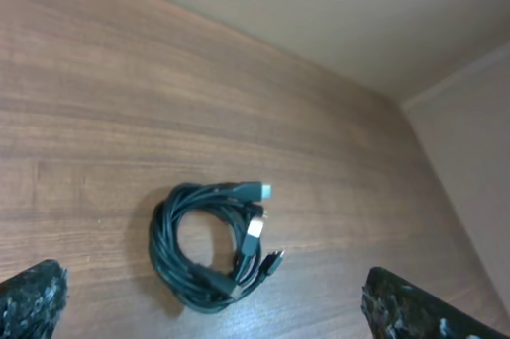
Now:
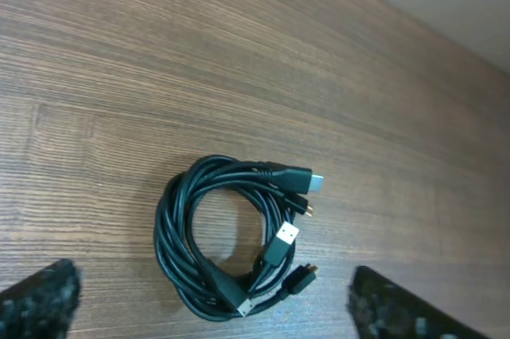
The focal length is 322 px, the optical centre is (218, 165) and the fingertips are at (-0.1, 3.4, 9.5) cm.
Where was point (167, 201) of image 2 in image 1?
[156, 224]
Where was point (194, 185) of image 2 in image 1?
[175, 208]
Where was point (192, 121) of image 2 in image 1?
[161, 160]
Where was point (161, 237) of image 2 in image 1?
[158, 253]
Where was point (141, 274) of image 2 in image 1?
[145, 290]
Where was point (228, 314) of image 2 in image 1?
[223, 303]
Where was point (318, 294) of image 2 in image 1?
[284, 284]
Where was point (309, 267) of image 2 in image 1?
[275, 253]
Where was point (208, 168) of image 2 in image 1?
[182, 193]
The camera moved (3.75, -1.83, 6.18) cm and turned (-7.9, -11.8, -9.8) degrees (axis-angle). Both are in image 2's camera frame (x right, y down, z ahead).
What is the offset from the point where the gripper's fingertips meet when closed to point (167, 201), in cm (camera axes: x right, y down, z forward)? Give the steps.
Match in image 1: (156, 224)
Lens distortion: small
Without the rotation = (156, 224) rotated by (7.9, 11.8, 9.8) degrees = (218, 173)
Disparity in x = 218 - 167 = 51 px
Pixels from centre = 218 - 218 = 0 px
Depth = (focal length * move right - pixels from centre * move ahead) / disparity = (322 * 3.75 - 0 * 6.18) / 51 = (1207.5 - 0) / 51 = 1207.5 / 51 = 23.7 cm
Right of the camera = (x - centre x) * depth / focal length = (167 - 218) * 23.7 / 322 = -3.8 cm
Down from the camera = (y - centre y) * depth / focal length = (201 - 165) * 23.7 / 322 = 2.6 cm
Offset = (right, down, depth) - fingertips = (-3.8, 2.6, 23.7) - (-0.1, 3.4, 9.5) = (-3.7, -0.8, 14.2) cm
Is that point where the fingertips would close? no
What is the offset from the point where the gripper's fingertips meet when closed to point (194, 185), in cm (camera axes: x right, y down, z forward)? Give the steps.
Match in image 1: (175, 208)
Lens distortion: small
Without the rotation = (175, 208) rotated by (7.9, 11.8, 9.8) degrees = (239, 161)
Disparity in x = 239 - 194 = 45 px
Pixels from centre = 239 - 218 = 21 px
Depth = (focal length * move right - pixels from centre * move ahead) / disparity = (322 * 3.75 - 21 * 6.18) / 45 = (1207.5 - 129.78) / 45 = 1077.72 / 45 = 23.9 cm
Right of the camera = (x - centre x) * depth / focal length = (194 - 218) * 23.9 / 322 = -1.8 cm
Down from the camera = (y - centre y) * depth / focal length = (185 - 165) * 23.9 / 322 = 1.5 cm
Offset = (right, down, depth) - fingertips = (-1.8, 1.5, 23.9) - (-0.1, 3.4, 9.5) = (-1.7, -1.9, 14.4) cm
Is that point where the fingertips would close? no
